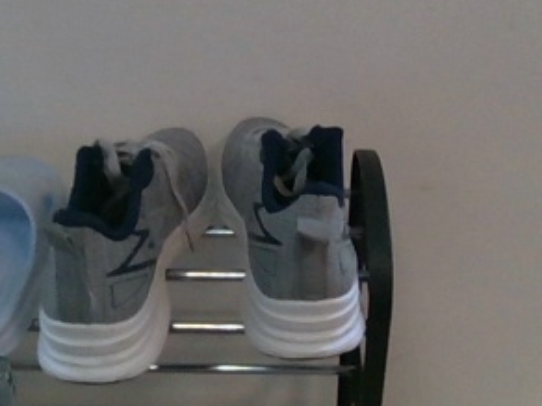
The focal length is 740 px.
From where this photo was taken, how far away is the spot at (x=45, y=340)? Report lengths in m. 0.457 m
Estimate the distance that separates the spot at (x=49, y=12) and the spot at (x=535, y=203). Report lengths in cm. 41.5 cm
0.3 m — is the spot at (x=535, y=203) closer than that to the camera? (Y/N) N
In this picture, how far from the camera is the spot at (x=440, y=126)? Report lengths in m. 0.579 m
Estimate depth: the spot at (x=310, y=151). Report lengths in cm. 43.8 cm
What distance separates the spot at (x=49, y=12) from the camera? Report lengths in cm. 54.0 cm
